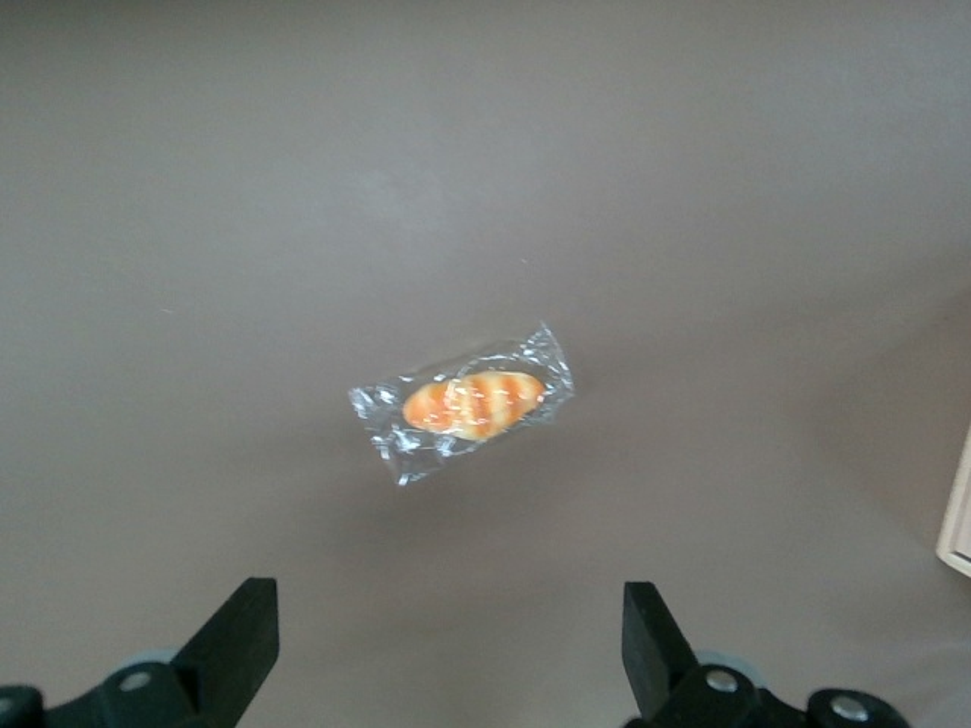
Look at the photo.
Question: aim check on the croissant @ (468,404), tolerance 2 centimetres
Answer yes or no.
Answer: No

Question: How much further along its pointing direction must the tool tip go to reach the level of the croissant @ (468,404)?
Answer: 38.7 centimetres

